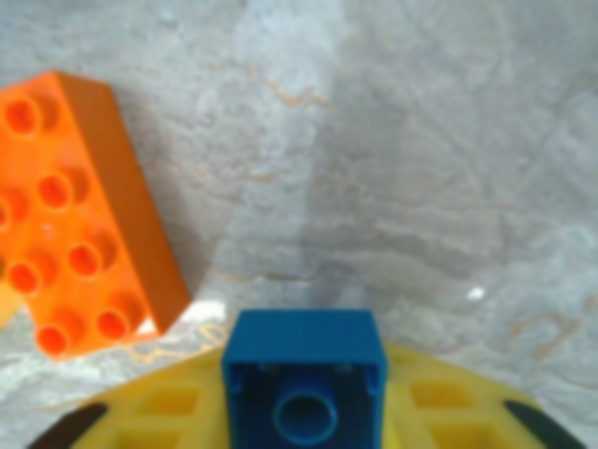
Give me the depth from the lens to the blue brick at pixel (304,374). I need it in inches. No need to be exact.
3in
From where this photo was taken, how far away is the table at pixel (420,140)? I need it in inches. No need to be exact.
4in
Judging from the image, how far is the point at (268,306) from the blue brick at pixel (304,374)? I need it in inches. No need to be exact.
1in
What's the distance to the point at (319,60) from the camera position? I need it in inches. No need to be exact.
3in
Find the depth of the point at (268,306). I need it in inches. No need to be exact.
4in
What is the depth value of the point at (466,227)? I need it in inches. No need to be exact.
4in
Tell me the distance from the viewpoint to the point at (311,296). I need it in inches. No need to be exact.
4in
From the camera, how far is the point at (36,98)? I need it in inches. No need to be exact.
3in
